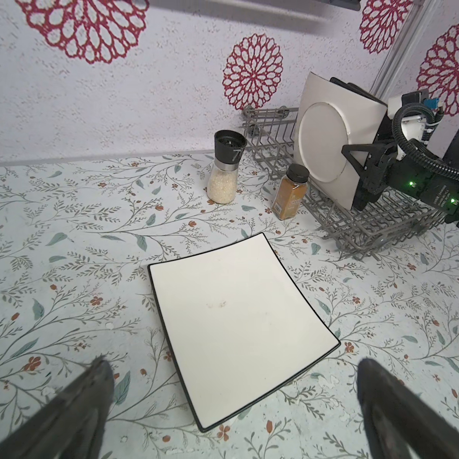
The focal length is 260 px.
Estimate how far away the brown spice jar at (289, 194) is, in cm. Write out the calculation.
Physical size ≈ 11.2 cm
Opposite edges: (279, 218), (302, 165)
Size in pixels = √((302 - 279)² + (218 - 165)²) = 58 px
Depth = focal length × physical size / size in pixels = 260 × 11.2 / 58 = 50.2 cm
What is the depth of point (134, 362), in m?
0.322
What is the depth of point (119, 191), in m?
0.517
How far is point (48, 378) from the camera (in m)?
0.294
